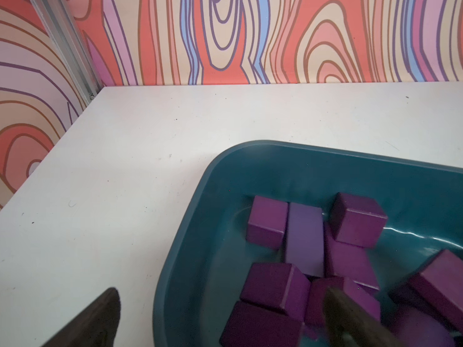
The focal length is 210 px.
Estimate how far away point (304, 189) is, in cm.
19.1
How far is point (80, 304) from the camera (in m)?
0.164
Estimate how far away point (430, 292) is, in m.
0.125
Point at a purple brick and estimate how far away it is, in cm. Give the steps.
Location: (273, 286)
Edge pixels: (247, 276), (307, 296)
Size in the image = √((307 - 247)² + (296 - 276)²) = 63 px
True size ≈ 4.4 cm
Depth = focal length × true size / size in the image = 210 × 4.4 / 63 = 14.7 cm
